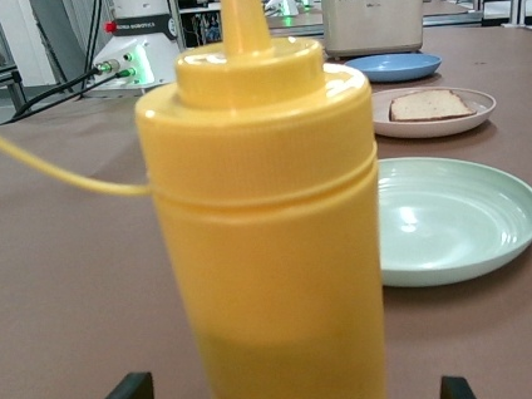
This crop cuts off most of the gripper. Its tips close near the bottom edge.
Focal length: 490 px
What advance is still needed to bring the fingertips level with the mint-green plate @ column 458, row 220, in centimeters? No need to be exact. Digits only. 23
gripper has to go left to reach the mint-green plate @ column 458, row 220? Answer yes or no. No.
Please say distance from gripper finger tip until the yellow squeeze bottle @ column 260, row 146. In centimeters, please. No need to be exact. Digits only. 9
